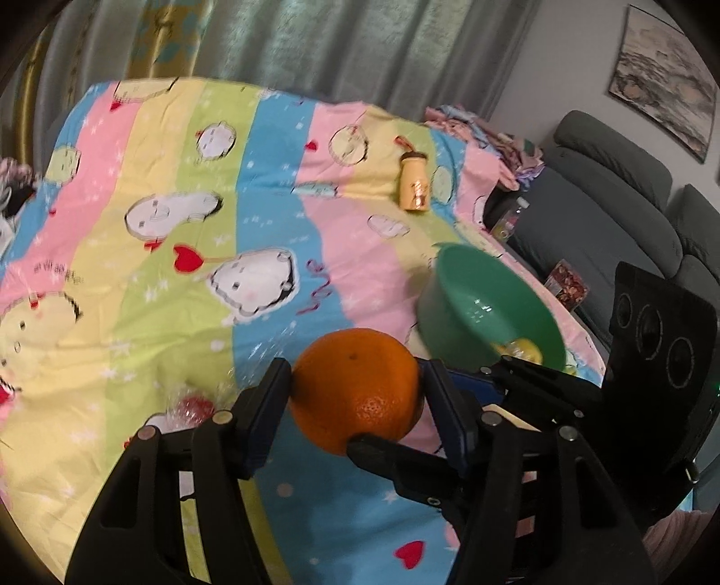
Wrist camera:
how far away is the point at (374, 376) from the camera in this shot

4.2in

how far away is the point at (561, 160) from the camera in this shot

30.8in

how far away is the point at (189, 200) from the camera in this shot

14.4in

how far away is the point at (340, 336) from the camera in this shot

5.0in

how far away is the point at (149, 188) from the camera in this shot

14.2in

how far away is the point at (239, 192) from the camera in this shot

17.2in

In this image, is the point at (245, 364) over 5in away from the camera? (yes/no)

yes

